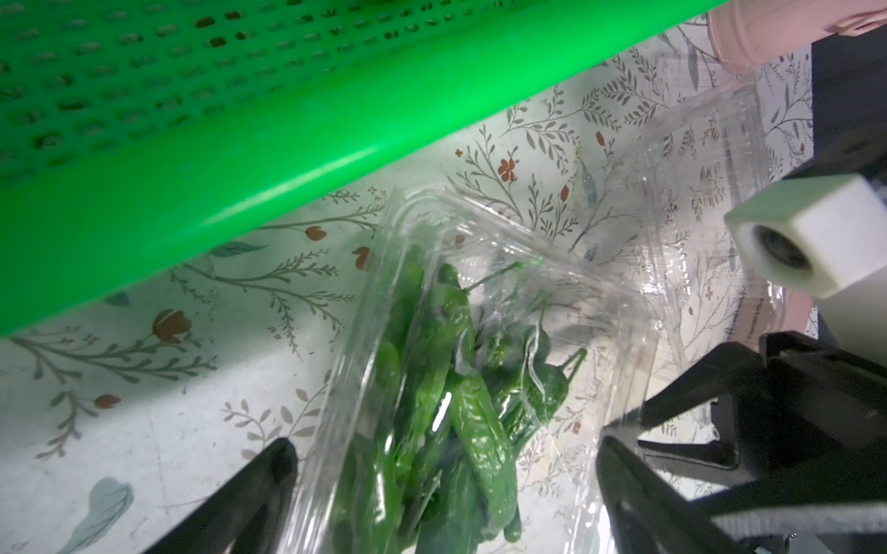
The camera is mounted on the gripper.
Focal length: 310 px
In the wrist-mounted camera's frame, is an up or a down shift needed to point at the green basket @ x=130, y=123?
Up
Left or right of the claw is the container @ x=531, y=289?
Right
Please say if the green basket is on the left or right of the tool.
Left
